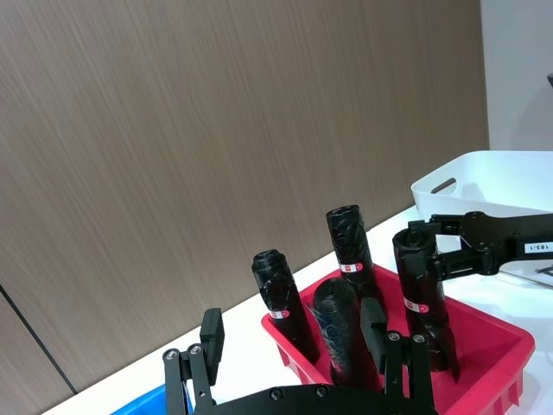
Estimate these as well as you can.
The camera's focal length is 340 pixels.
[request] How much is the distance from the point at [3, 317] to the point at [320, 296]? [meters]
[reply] About 0.443 m.
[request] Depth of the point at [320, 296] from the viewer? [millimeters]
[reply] About 298 mm.
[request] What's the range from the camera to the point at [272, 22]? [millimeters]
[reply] About 549 mm.
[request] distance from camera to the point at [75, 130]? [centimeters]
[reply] About 45.8 cm.
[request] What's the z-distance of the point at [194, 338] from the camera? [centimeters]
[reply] About 56.8 cm.
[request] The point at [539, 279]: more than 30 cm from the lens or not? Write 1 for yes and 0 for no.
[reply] 1
